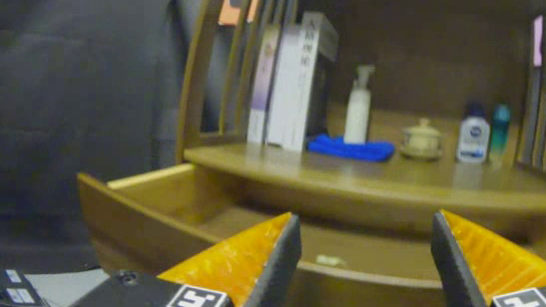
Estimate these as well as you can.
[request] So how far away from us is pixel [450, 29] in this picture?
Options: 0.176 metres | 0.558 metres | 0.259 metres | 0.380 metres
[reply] 0.558 metres
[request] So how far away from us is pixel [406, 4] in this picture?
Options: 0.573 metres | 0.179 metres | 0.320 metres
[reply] 0.573 metres
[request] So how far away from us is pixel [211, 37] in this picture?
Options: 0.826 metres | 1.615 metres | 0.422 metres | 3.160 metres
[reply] 0.422 metres
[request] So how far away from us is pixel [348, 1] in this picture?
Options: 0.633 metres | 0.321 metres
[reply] 0.633 metres
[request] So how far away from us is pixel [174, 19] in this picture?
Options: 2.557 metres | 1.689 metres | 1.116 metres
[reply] 1.116 metres
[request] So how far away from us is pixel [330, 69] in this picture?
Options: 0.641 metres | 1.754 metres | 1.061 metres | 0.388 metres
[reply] 0.641 metres
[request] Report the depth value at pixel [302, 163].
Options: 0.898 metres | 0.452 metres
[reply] 0.452 metres
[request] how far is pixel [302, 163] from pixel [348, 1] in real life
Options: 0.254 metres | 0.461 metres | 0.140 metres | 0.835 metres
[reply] 0.461 metres
